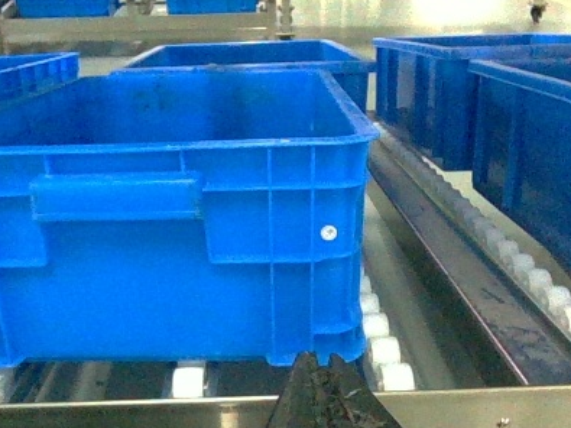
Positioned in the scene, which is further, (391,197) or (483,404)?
(391,197)

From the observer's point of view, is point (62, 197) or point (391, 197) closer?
point (62, 197)

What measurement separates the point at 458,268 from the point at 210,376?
0.244 meters

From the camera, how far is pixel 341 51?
37.80 inches

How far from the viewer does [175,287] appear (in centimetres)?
37.9

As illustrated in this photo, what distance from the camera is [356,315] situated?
403mm

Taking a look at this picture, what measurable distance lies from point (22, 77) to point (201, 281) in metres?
0.656

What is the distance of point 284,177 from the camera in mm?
351

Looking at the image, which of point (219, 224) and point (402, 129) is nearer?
point (219, 224)

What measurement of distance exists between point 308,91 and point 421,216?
0.742 feet

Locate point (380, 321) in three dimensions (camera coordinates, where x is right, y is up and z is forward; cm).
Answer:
(7.7, -8.8, 46.7)

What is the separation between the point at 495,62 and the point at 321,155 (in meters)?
0.500

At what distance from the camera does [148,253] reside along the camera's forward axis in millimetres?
368

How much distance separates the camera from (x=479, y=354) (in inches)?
16.75

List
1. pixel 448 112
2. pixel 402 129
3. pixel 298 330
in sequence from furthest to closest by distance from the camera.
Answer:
pixel 402 129 → pixel 448 112 → pixel 298 330

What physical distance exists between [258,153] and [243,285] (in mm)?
90

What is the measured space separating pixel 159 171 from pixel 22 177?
85 mm

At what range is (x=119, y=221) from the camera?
1.179 ft

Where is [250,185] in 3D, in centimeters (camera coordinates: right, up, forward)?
(-2.1, 1.7, 35.0)

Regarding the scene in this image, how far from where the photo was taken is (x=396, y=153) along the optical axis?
95.0 centimetres

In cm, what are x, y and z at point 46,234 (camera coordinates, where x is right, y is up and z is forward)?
(-15.4, -1.4, 36.3)

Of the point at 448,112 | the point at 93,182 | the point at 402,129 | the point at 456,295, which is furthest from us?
the point at 402,129

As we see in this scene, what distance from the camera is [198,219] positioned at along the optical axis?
347 millimetres
